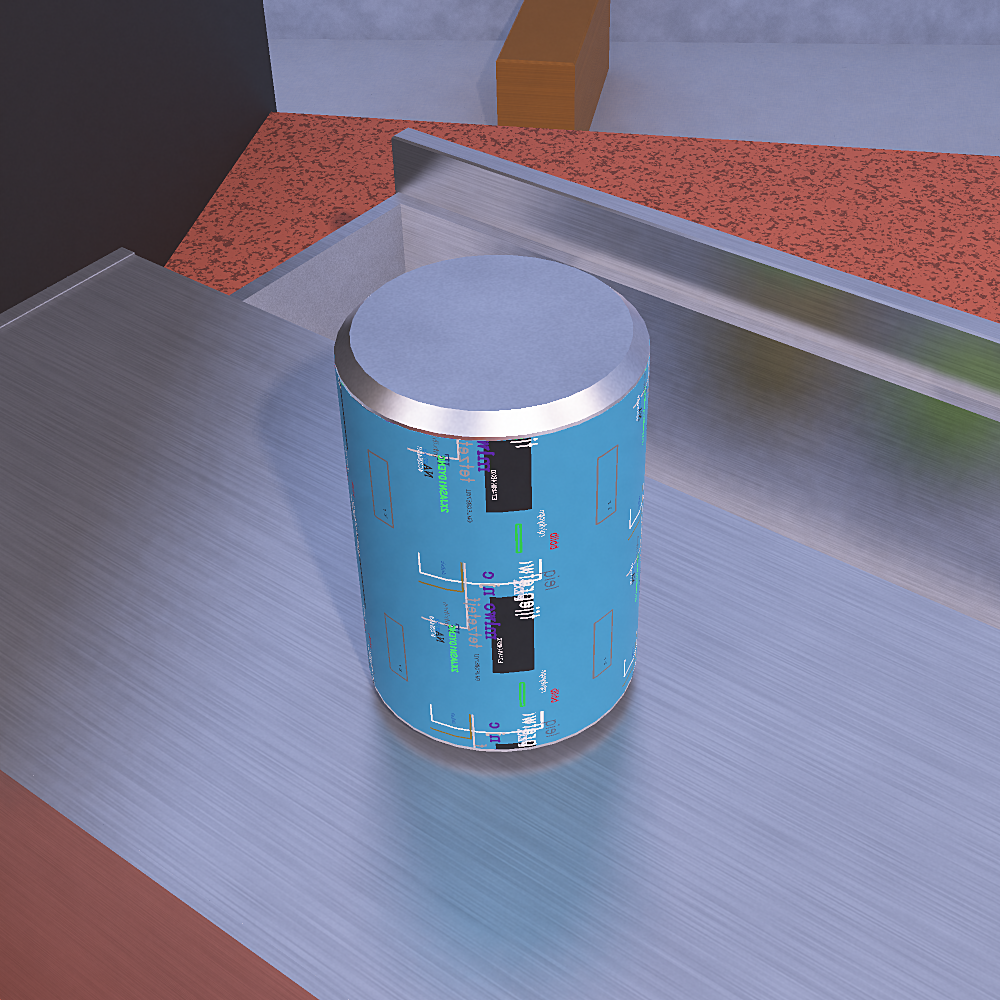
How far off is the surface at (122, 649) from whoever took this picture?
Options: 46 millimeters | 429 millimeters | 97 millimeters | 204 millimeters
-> 429 millimeters
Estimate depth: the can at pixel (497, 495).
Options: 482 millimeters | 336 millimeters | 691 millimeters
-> 336 millimeters
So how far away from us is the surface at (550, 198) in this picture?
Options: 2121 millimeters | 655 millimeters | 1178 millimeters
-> 655 millimeters
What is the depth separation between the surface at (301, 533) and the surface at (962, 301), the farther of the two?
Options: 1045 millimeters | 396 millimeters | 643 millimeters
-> 396 millimeters
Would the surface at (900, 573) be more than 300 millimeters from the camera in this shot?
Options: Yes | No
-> Yes
